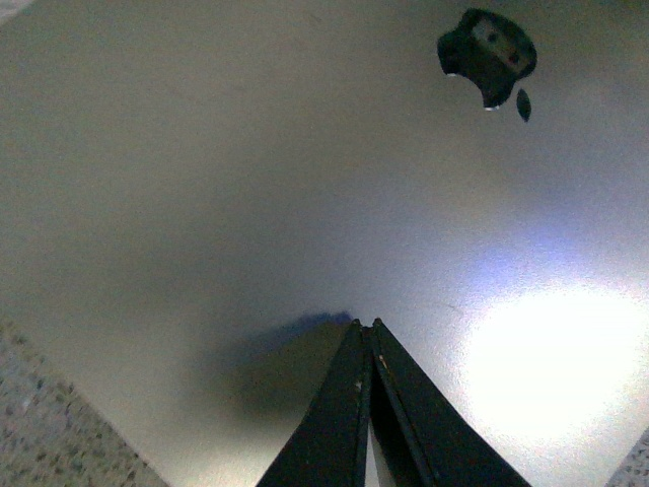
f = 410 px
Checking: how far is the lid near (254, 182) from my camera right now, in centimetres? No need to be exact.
Its depth is about 11 centimetres.
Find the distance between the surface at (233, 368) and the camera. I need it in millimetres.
About 104 millimetres from the camera.
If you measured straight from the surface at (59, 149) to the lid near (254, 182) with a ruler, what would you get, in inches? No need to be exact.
Estimated: 2 inches.
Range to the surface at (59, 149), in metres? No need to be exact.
0.11 metres.
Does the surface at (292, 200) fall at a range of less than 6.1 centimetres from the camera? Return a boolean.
false
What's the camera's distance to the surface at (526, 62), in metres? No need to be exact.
It's about 0.12 metres away.
